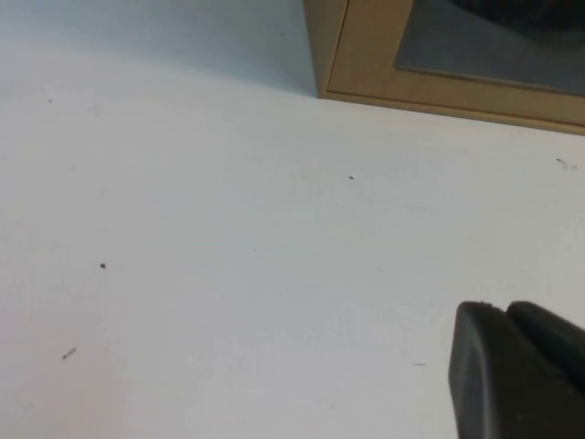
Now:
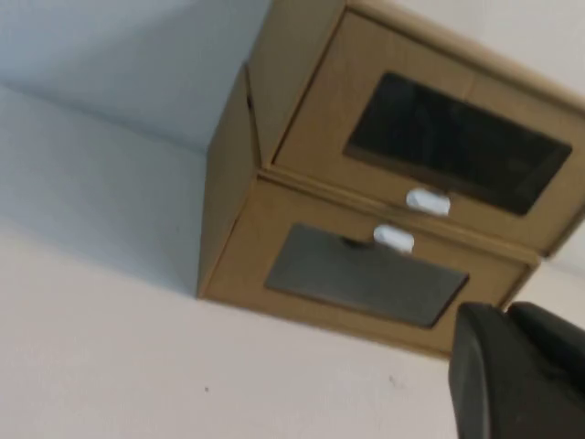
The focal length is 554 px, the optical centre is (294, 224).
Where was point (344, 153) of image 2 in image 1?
out of view
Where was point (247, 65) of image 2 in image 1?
out of view
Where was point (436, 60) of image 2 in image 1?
out of view
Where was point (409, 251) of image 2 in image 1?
out of view
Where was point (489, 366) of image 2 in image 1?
on the gripper
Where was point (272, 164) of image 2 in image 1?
out of view
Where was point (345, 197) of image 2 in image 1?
out of view
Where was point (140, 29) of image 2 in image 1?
out of view
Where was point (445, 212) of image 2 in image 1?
out of view
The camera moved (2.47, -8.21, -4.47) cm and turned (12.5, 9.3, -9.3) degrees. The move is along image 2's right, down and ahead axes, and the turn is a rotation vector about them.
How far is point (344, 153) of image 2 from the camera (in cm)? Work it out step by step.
In image 1: out of view, so can't triangulate
Depth by eye ≈ 43.9 cm
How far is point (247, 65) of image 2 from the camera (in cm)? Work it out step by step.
In image 1: out of view, so can't triangulate
Depth by eye ≈ 65.0 cm
